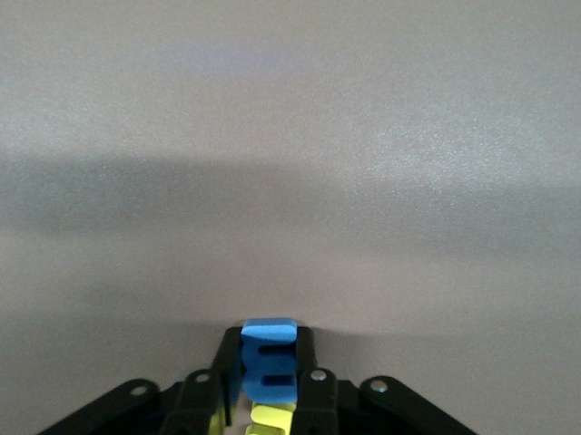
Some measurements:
For the yellow-green letter at (271,419) and point (234,362), which is farther from the camera? -> the yellow-green letter at (271,419)
From the camera, how far is point (219,302)? In inches, please. -> about 6 in
How far is point (67,392) from me, looking through this camera? In inches, please. -> about 6 in
Estimate the camera's range to point (0,190). In inches, please. -> about 6 in
For this image, determine the depth of point (311,265). In inches, please. -> about 6 in
